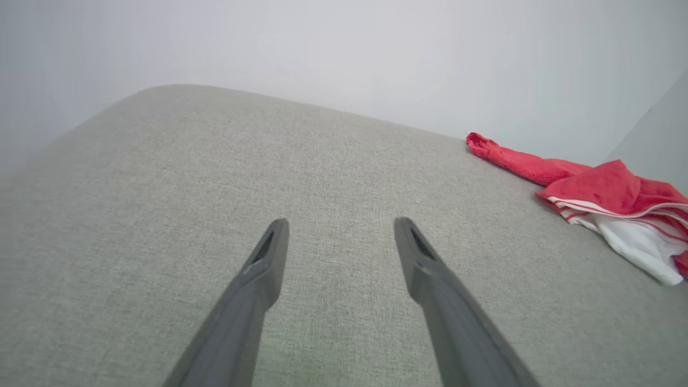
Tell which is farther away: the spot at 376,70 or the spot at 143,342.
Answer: The spot at 376,70
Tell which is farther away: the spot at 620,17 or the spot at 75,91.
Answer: The spot at 75,91
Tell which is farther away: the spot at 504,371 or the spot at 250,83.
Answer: The spot at 250,83
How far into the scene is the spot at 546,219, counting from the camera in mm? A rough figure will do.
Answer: 292 mm
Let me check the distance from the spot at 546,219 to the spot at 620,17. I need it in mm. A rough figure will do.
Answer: 502 mm
